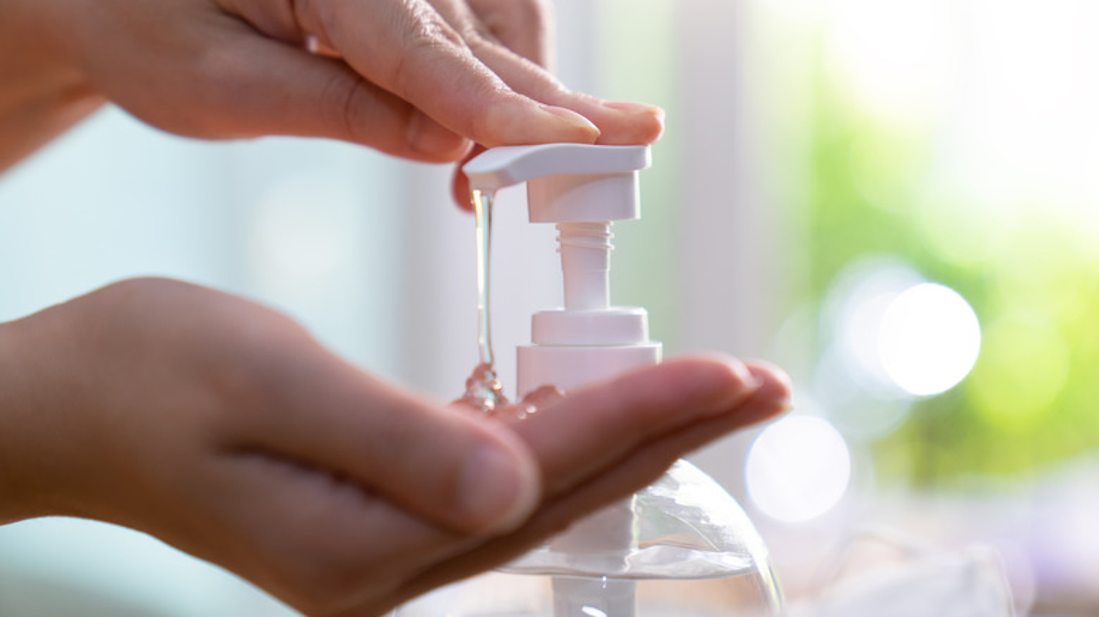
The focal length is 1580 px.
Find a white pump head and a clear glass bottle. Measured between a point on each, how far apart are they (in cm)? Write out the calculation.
White pump head: at (582, 257), depth ≈ 36.3 cm
Clear glass bottle: at (568, 355), depth ≈ 35.3 cm
Offset across the image ≈ 2.3 cm
Depth offset = 36.3 - 35.3 = 1.0 cm
Straight-line distance = √(offset across the image² + depth offset²) = √(2.3² + 1.0²) = 2.5 cm
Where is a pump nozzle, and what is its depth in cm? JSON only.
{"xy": [565, 179], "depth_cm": 35.5}
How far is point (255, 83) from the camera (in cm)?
45.5
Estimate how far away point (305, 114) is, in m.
0.458
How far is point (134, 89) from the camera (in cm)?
47.3
